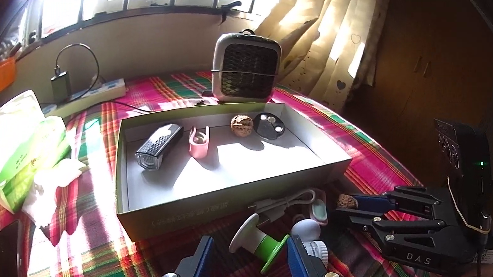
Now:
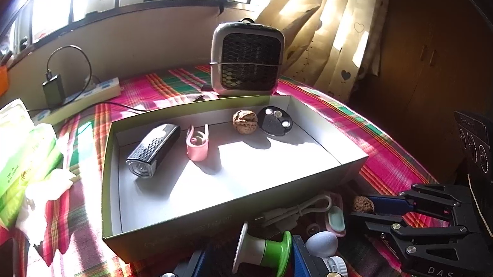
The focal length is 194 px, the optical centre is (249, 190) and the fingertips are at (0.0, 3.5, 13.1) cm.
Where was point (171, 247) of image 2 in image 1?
[174, 228]
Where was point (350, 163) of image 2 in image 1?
[334, 164]
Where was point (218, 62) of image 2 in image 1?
[219, 70]
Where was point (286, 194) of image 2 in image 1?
[275, 186]
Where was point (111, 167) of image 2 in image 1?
[121, 158]
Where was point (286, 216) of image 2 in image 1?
[275, 206]
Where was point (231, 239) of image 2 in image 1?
[227, 225]
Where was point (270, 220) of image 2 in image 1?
[261, 208]
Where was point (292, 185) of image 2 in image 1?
[280, 179]
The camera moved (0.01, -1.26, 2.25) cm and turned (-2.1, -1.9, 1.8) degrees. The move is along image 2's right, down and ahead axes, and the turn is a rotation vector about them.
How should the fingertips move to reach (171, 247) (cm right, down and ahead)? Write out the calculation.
In image 1: (174, 228)
Lens distortion: small
With the camera's turn undone = (174, 228) rotated by (2.1, 1.9, -1.8) degrees = (183, 222)
Parallax in y = 222 - 247 = -25 px
Pixels from centre = 222 - 190 = 32 px
Depth = (focal length * move down - pixels from centre * move ahead) / parallax = (194 * (-1.26) - 32 * 2.25) / (-25) = (-244.44 - 72) / (-25) = -316.44 / (-25) = 12.7 cm
Right of the camera: about -5.6 cm
Down from the camera: about 4.1 cm
From the fingertips = (right, down, depth) - fingertips = (-5.6, 4.1, 12.7) - (0.0, 3.5, 13.1) = (-5.6, 0.6, -0.4) cm
Would the fingertips close on that exact spot? no
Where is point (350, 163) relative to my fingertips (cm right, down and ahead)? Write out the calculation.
In image 1: (334, 164)
Lens distortion: significant, but it mostly cancels in the depth
With the camera's turn undone = (334, 164) rotated by (2.1, 1.9, -1.8) degrees = (341, 153)
Parallax in y = 153 - 163 = -10 px
Pixels from centre = 153 - 190 = -37 px
Depth = (focal length * move down - pixels from centre * move ahead) / parallax = (194 * (-1.26) - (-37) * 2.25) / (-10) = (-244.44 - (-83.25)) / (-10) = -161.19 / (-10) = 16.1 cm
Right of the camera: about 9.3 cm
Down from the camera: about -2.5 cm
From the fingertips = (right, down, depth) - fingertips = (9.3, -2.5, 16.1) - (0.0, 3.5, 13.1) = (9.3, -6.0, 3.0) cm
Would the fingertips close on that exact spot? no
